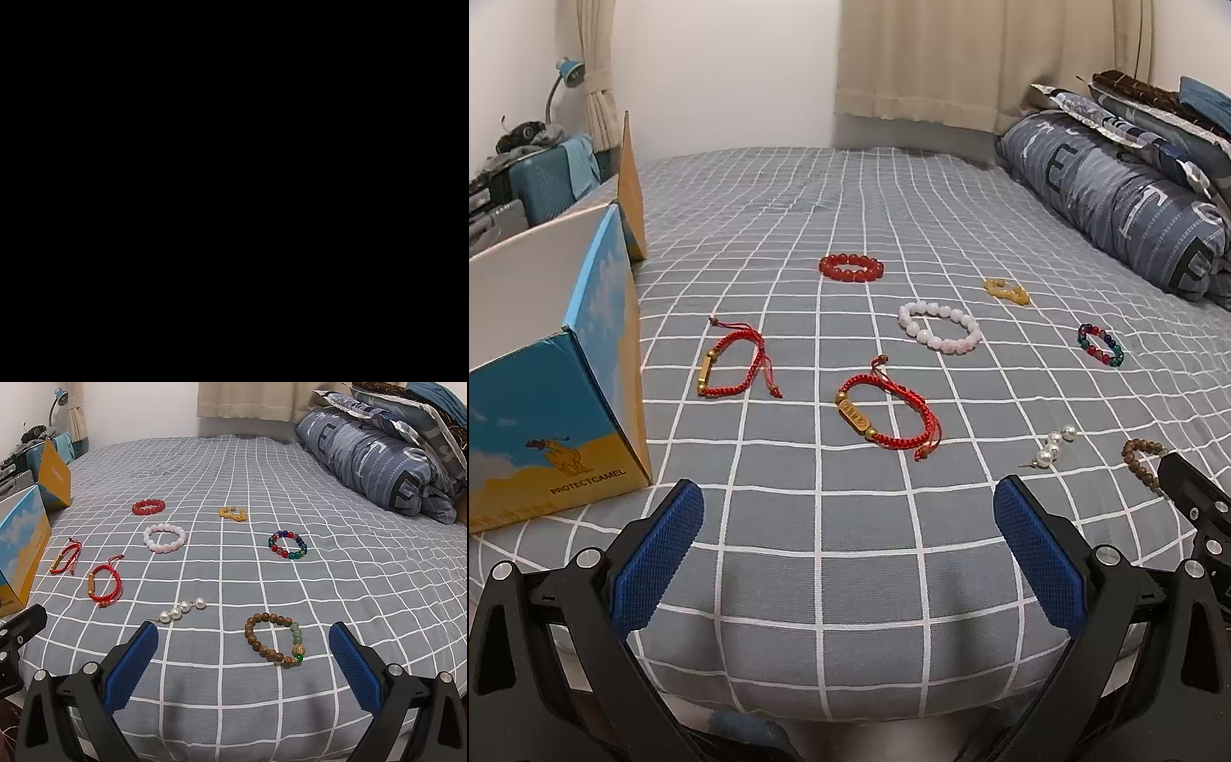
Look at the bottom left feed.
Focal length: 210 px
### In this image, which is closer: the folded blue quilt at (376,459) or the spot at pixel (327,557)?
The spot at pixel (327,557).

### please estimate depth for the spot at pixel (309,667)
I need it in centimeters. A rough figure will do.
16 centimeters.

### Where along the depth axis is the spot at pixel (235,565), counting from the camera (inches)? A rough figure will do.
11 inches.

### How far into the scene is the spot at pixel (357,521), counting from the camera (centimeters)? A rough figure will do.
38 centimeters.

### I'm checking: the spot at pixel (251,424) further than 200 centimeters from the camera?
No.

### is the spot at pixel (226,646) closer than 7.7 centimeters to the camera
No.

